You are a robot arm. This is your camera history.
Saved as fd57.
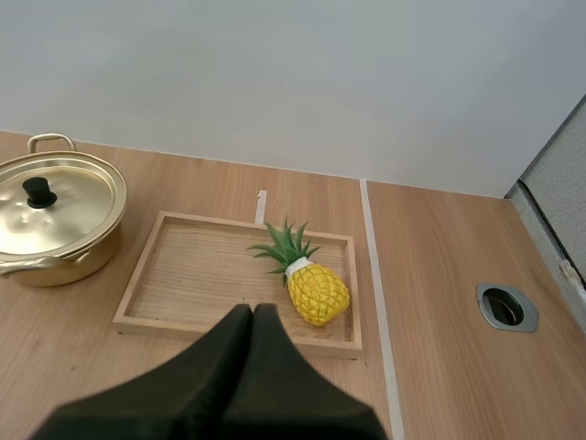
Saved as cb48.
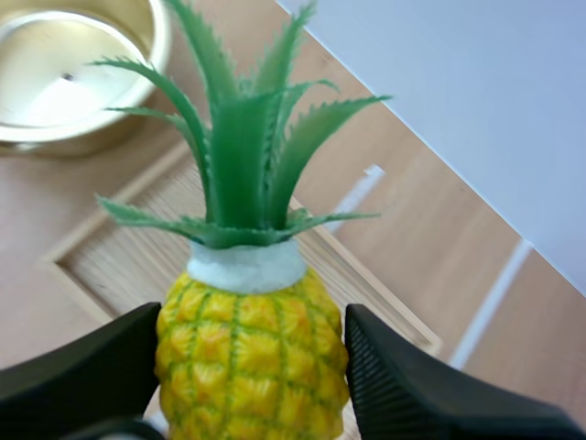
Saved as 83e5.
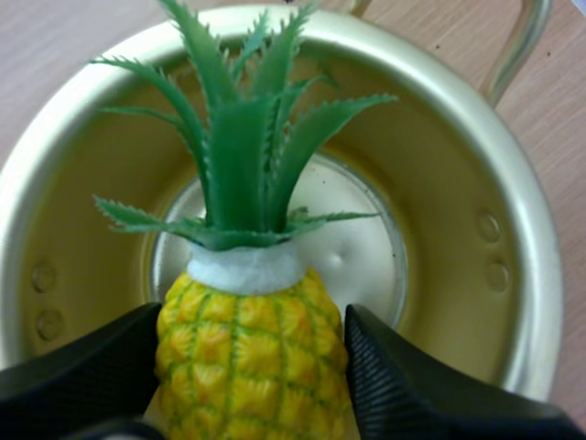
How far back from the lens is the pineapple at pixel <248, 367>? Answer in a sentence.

That's 8.3 cm.

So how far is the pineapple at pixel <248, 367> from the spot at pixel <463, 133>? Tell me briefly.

Roughly 8.4 cm in a straight line.

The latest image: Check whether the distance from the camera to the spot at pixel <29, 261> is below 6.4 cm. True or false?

False

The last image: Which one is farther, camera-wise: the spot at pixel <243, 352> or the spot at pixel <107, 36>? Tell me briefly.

The spot at pixel <107, 36>, by depth.

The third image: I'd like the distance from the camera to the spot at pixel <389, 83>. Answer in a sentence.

I'd say 10.4 cm.

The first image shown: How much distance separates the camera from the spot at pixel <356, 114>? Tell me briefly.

Looks like 51.6 cm.

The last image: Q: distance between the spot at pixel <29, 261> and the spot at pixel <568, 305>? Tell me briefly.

Close to 21.9 cm.

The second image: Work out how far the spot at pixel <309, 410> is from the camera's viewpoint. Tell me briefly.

9.1 cm, roughly.

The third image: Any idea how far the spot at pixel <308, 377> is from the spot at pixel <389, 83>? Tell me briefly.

Looks like 8.5 cm.

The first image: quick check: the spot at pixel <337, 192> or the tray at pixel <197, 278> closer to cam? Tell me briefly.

The tray at pixel <197, 278>, I think.

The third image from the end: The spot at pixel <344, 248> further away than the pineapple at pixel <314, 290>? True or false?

True

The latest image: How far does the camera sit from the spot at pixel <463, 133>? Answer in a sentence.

It's 9.8 cm away.

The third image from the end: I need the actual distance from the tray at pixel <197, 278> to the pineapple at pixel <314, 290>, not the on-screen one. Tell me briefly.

~14.6 cm

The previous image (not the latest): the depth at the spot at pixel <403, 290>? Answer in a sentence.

I'd say 31.4 cm.

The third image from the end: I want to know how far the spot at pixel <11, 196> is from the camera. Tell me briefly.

Depth: 38.4 cm.

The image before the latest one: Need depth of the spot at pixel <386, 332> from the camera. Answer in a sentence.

I'd estimate 9.5 cm.

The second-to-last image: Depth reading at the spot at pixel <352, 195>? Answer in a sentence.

I'd estimate 32.3 cm.

